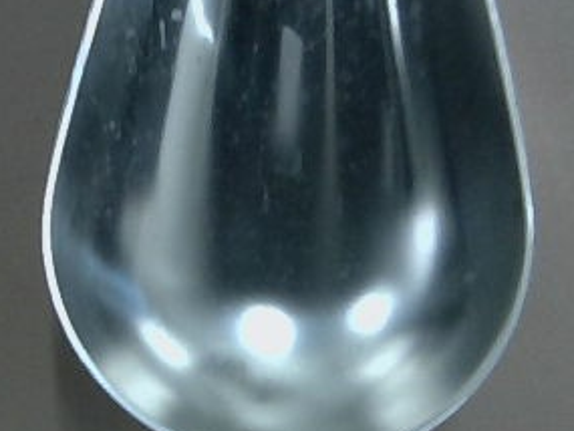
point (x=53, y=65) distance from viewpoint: 0.227 m
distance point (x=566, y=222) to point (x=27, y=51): 0.139 m
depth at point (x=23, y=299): 0.229 m
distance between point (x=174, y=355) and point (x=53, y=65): 0.079 m
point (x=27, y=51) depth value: 0.227 m
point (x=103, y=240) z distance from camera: 0.211 m
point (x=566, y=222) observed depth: 0.235 m
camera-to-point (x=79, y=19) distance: 0.228 m
